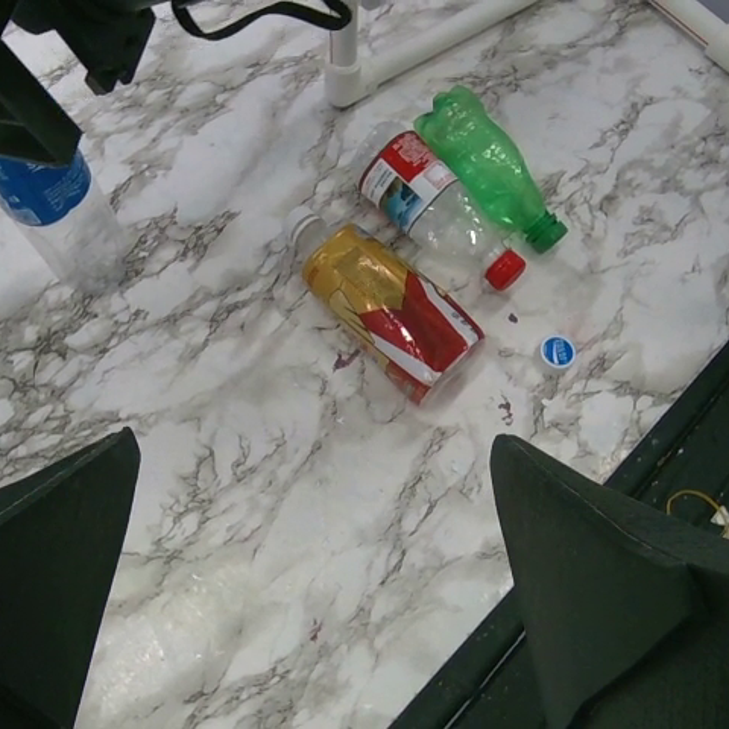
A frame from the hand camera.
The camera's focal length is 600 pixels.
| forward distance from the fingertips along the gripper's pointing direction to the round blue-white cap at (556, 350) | 25 centimetres |
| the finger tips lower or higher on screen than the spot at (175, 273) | lower |
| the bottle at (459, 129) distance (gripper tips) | 43 centimetres |
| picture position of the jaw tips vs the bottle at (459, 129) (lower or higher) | lower |
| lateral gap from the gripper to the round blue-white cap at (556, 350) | right: 18 centimetres |
